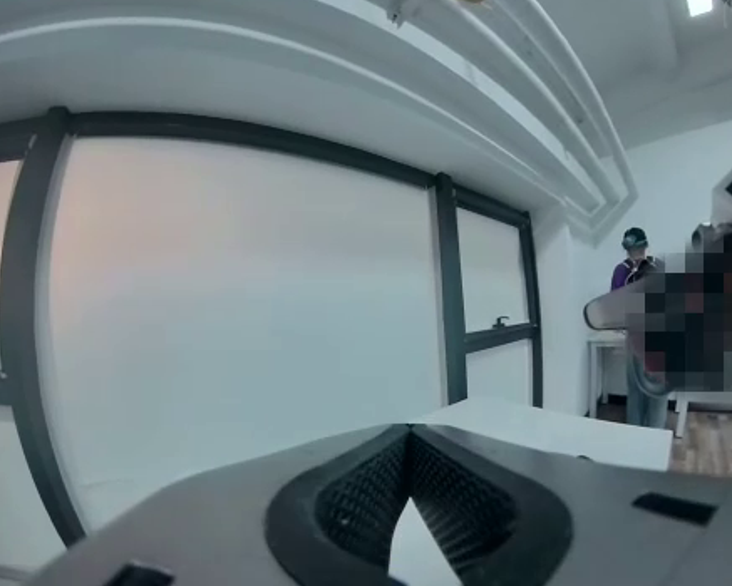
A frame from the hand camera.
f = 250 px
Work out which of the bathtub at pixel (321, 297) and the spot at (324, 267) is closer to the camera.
I can't see the bathtub here.
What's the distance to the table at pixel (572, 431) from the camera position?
436mm.
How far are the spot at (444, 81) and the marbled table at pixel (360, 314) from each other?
I can't see the marbled table here.
